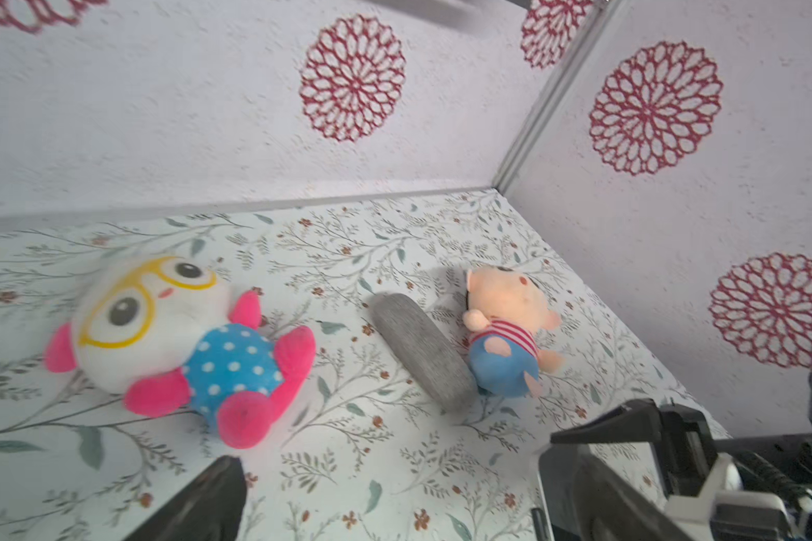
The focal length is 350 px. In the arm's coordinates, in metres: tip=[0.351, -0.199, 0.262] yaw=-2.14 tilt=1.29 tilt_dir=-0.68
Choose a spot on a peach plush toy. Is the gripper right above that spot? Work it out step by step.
Peach plush toy: pixel (507, 314)
Going straight down, the gripper lands: below the image
Offset right in the image ≈ 0.195 m
Offset up in the image ≈ 0.258 m
Image right, in the arm's axes = (cos(yaw), sin(yaw)) = (cos(-2.14), sin(-2.14)) = (-0.539, -0.842)
Image up, in the arm's axes = (-sin(yaw), cos(yaw)) = (0.842, -0.539)
Move = offset right · image right + offset up · image up = 0.195 · (-0.539, -0.842) + 0.258 · (0.842, -0.539) = (0.112, -0.303) m
New position = tip + move = (0.351, -0.199) + (0.112, -0.303) = (0.463, -0.502) m
Length of the move = √(0.112² + (-0.303)²) = 0.323 m
Lined up (within 0.02 m)? 0.323 ≥ 0.02, so no
